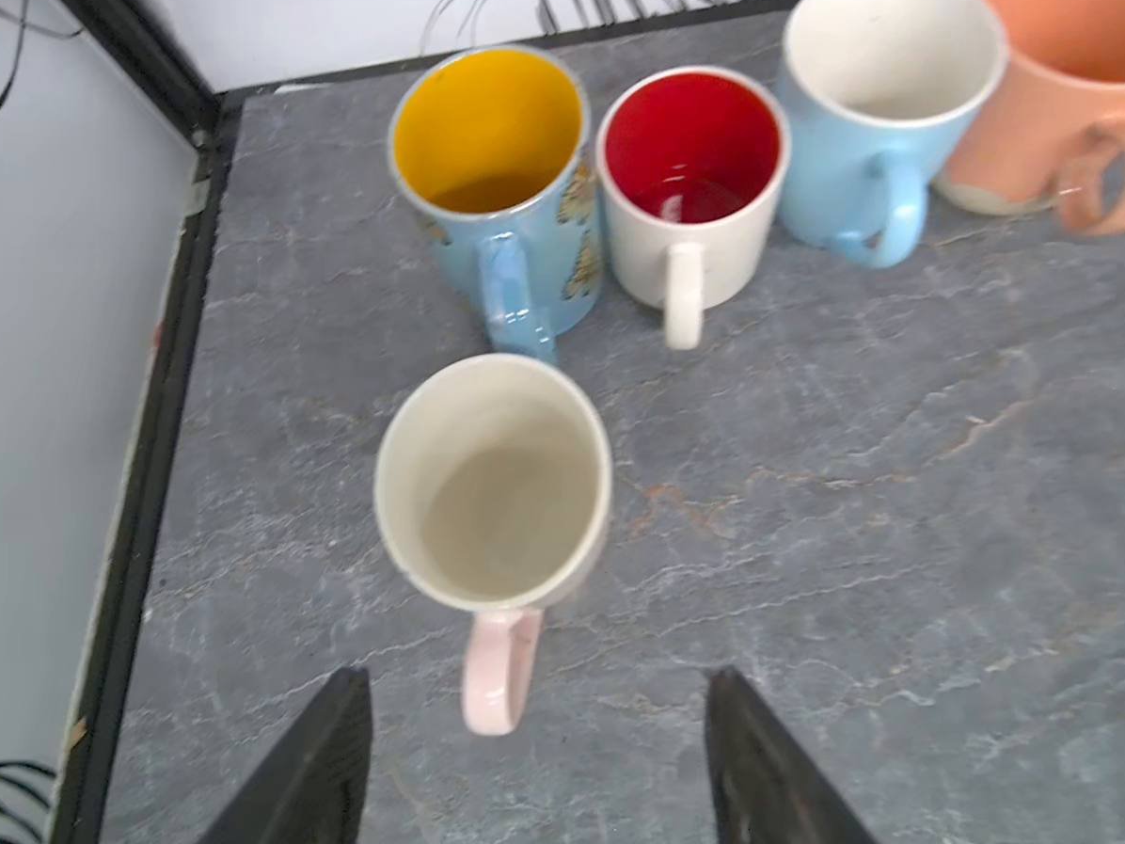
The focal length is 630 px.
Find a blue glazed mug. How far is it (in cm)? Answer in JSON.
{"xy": [491, 122], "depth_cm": 29.3}
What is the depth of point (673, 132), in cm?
31.9
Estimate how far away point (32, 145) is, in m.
0.365
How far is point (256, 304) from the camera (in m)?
0.384
